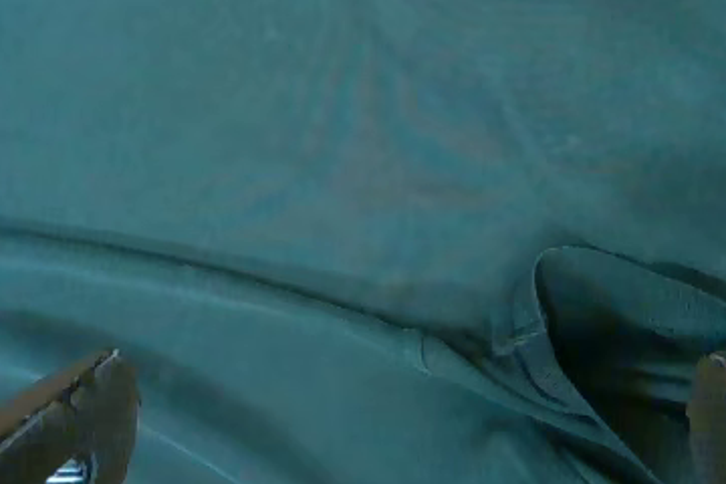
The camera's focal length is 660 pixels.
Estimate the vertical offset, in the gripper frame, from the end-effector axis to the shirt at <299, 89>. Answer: down by 3.4 centimetres
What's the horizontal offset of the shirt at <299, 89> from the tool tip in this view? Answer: left by 5.5 centimetres
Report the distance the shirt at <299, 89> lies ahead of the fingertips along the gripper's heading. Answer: ~22.5 centimetres
